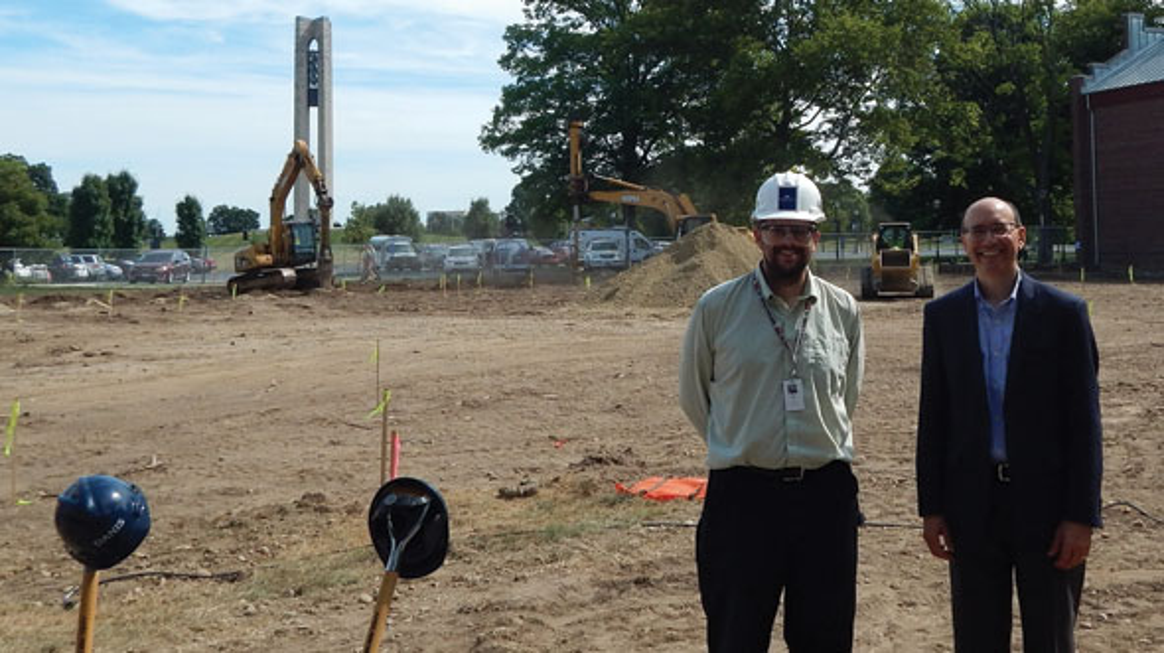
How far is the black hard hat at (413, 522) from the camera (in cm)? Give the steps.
Opposite edges: (407, 476), (407, 579)
Real span ≈ 28.0 cm
Span in pixels = 579 - 476 = 103 px
Focal length ≈ 1260 px
Depth = focal length × real span / span in pixels = 1260 × 28.0 / 103 = 342.5 cm
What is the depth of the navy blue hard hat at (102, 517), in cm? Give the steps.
Opposite edges: (53, 522), (151, 522)
Real span ≈ 23.0 cm
Span in pixels = 151 - 53 = 98 px
Depth = focal length × real span / span in pixels = 1260 × 23.0 / 98 = 295.7 cm
